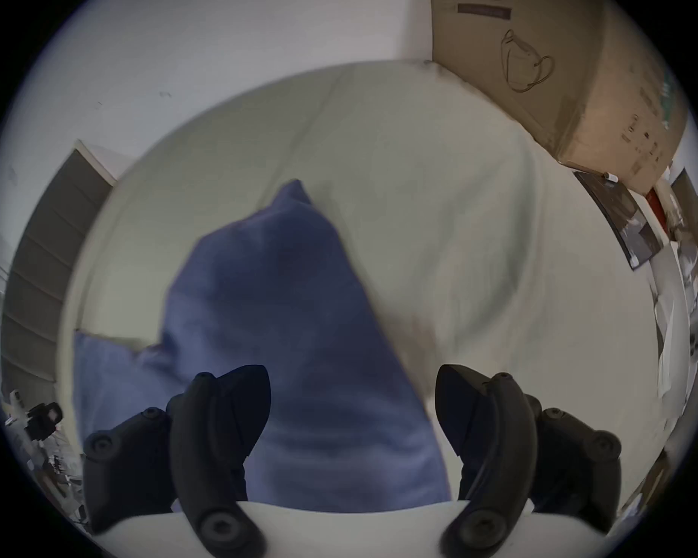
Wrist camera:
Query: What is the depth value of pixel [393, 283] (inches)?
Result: approximately 5.7 in
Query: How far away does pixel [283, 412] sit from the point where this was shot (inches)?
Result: approximately 4.7 in
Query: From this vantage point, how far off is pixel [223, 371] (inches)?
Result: approximately 5.4 in
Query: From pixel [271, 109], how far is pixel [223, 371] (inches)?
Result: approximately 17.2 in
